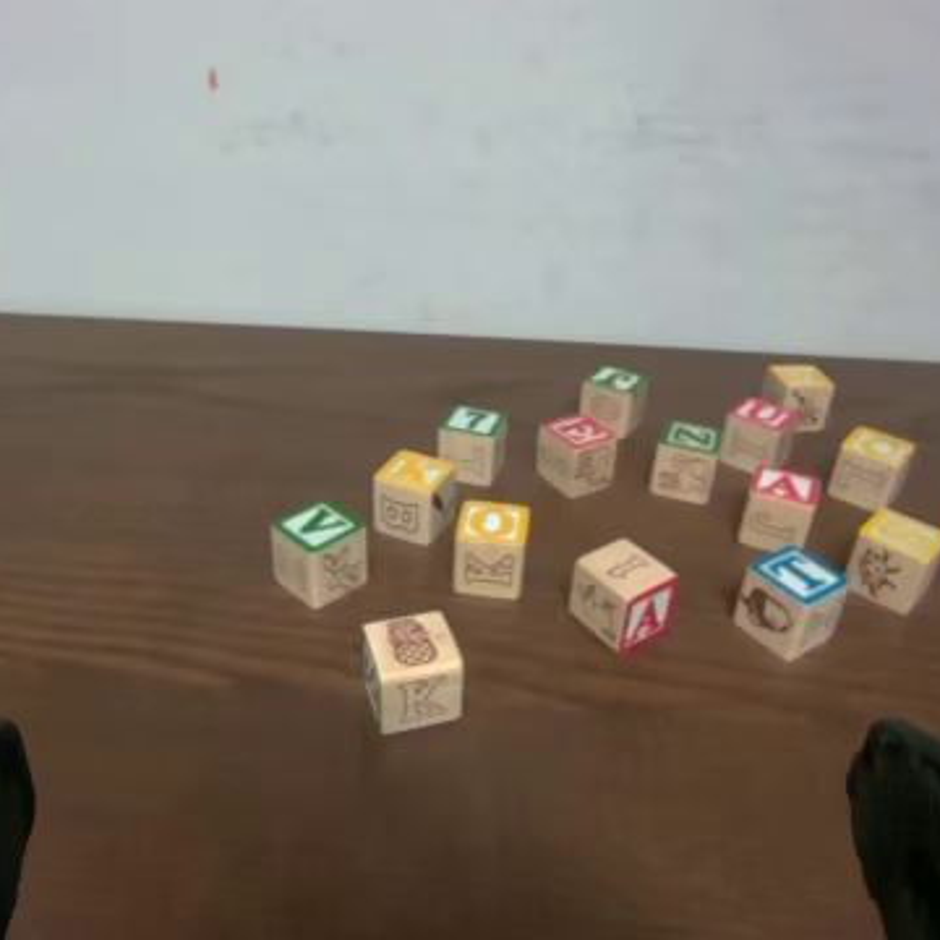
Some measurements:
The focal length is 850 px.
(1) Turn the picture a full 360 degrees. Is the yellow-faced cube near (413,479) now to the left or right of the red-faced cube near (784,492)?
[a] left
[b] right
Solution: a
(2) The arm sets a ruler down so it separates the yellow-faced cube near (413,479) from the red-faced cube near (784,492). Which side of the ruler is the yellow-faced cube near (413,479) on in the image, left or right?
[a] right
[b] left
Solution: b
